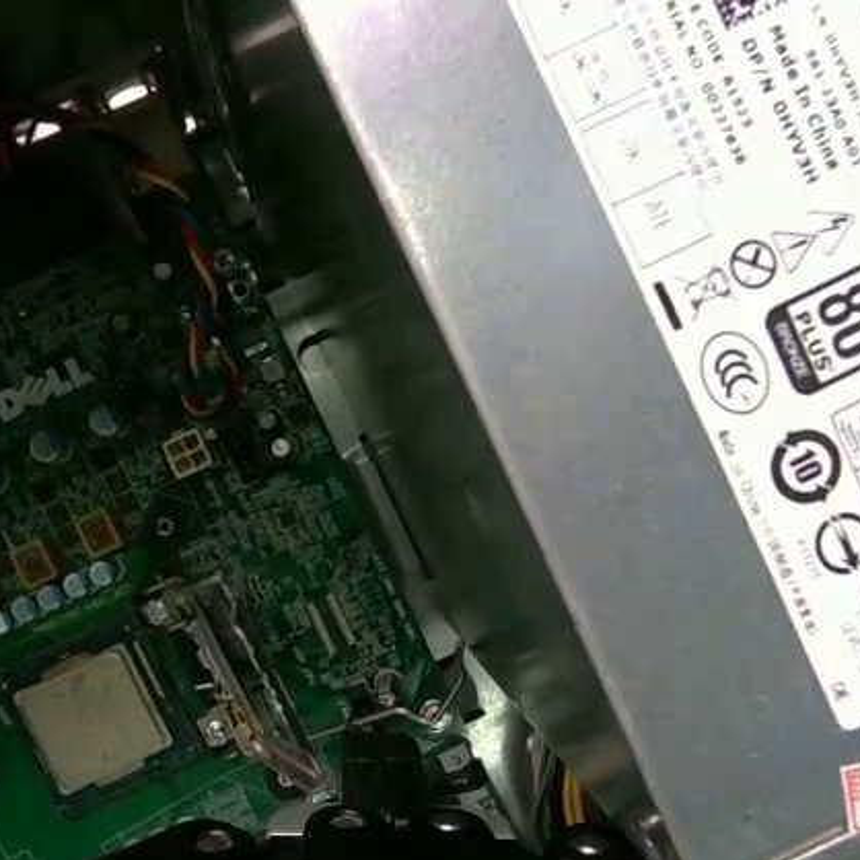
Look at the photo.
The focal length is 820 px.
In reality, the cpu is 32 mm wide.
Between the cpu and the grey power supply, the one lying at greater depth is the cpu.
